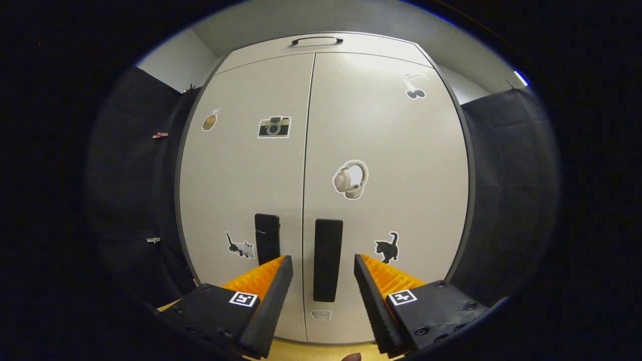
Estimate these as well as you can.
Q: How far do you reckon the point at (x=392, y=140) is from the point at (x=410, y=154)? Measure in mm. Leave out the unit.
A: 30
Q: How far from the camera would you say the point at (x=251, y=183) is? Measure in mm. Leave out the unit.
A: 186
Q: quick q: the point at (x=410, y=154) under 310 mm from the cam? Yes or no?
A: yes
Q: quick q: the point at (x=262, y=156) under 260 mm from the cam? Yes or no?
A: yes
